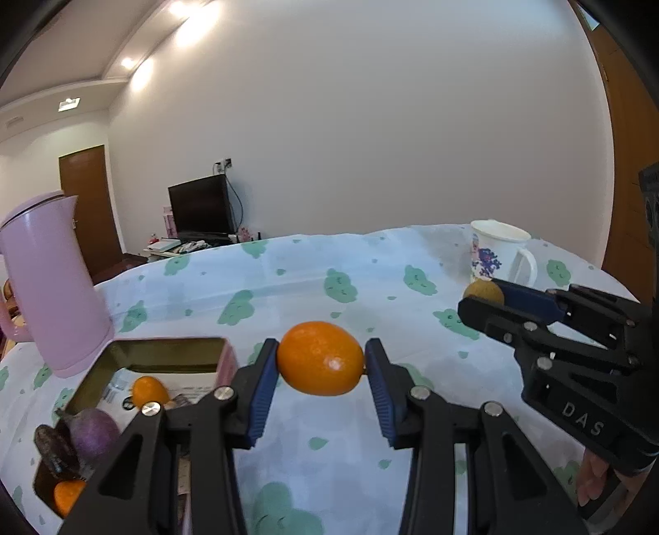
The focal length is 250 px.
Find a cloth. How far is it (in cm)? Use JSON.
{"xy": [323, 471], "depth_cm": 13.3}
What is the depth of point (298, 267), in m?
0.372
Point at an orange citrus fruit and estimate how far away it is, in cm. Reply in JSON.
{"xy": [319, 357], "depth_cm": 9.9}
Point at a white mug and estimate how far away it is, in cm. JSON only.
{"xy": [499, 251], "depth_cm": 27.7}
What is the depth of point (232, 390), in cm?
7.7
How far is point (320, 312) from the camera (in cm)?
31.1
